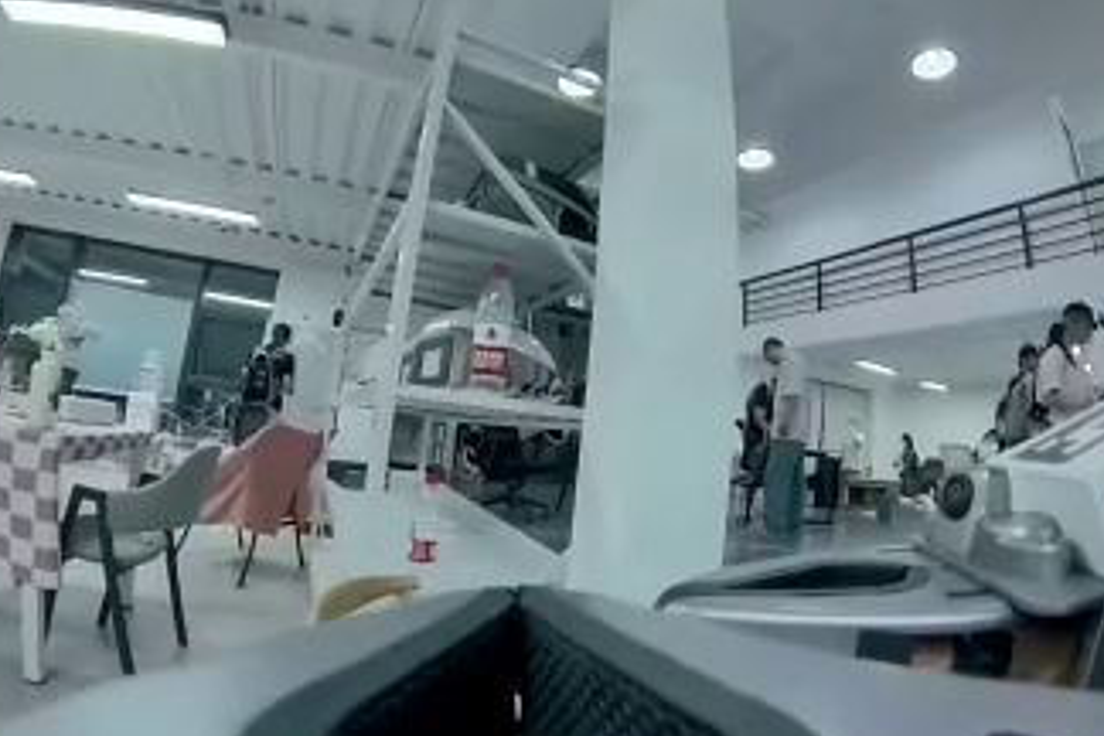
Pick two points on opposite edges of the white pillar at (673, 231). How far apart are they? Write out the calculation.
True span ≈ 30.1 cm
Edge pixels: (601, 225), (734, 236)
Span in the image = sqrt((734 - 601)^2 + (236 - 225)^2) = 133 px
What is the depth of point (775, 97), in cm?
539.1
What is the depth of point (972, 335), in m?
5.164
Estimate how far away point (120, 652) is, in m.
1.164
